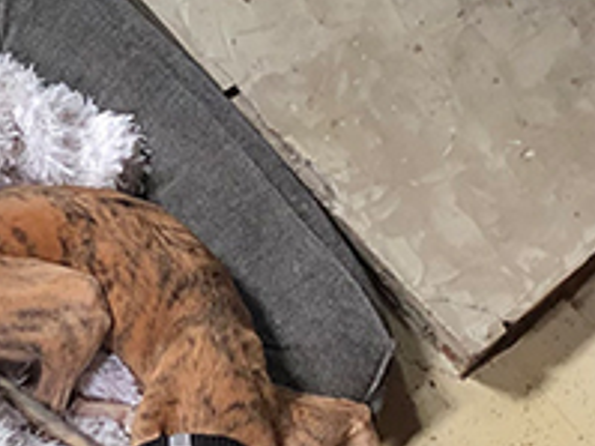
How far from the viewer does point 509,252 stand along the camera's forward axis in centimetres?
283

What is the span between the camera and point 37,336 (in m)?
2.57

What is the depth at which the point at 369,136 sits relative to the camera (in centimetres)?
286

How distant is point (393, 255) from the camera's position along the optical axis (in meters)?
2.82

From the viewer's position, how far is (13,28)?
287 cm

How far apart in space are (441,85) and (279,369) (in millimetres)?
552

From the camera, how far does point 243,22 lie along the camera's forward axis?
2.91 meters

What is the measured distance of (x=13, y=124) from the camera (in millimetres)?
2758

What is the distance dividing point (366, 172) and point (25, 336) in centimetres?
64

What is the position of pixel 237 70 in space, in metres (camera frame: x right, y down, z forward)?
(-0.10, -0.26, 2.89)

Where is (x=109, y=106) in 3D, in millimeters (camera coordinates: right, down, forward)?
(-314, -194, 2840)

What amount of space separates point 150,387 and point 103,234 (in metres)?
0.24

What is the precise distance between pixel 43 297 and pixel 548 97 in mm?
925

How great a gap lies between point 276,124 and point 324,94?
94mm

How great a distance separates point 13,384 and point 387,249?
0.65m

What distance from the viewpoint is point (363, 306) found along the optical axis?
275 centimetres

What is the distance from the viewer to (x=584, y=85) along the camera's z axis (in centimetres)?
289

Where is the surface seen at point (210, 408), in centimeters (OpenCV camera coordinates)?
(-13, 27, 251)
